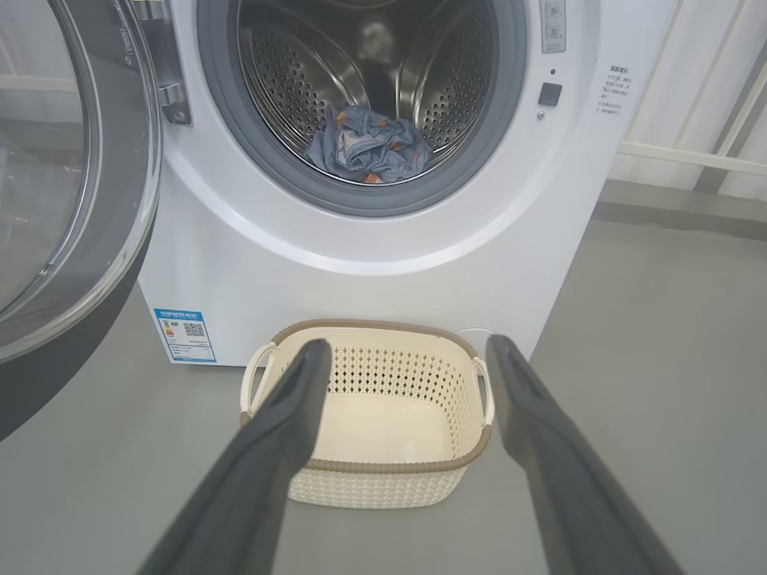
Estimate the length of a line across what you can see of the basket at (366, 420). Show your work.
Real span ≈ 22.7 cm
Edge pixels: (362, 508), (371, 322)
Span in pixels = √((371 - 362)² + (508 - 322)²) = 186 px
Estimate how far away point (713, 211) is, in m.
1.37
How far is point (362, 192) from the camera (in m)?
0.47
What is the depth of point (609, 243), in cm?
117.0
